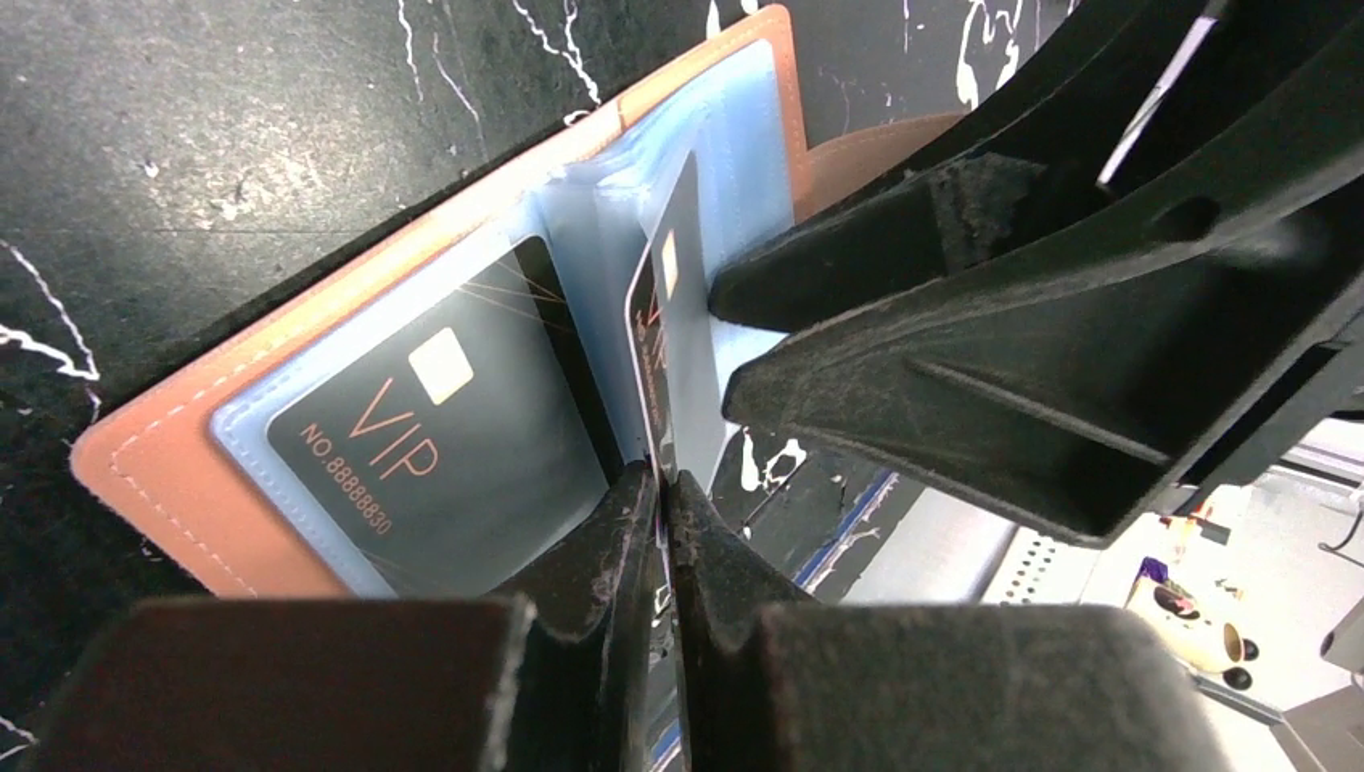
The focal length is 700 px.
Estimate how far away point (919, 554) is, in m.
0.461
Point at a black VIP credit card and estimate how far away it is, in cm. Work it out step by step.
Position in the image: (447, 446)
Opposite edges: (344, 530), (584, 358)
Span in pixels = √((584 − 344)² + (530 − 358)²) = 295 px
True span ≈ 5.5 cm
Depth = focal length × true span / span in pixels = 700 × 5.5 / 295 = 13.1 cm
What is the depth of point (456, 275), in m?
0.113
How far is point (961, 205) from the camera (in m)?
0.153
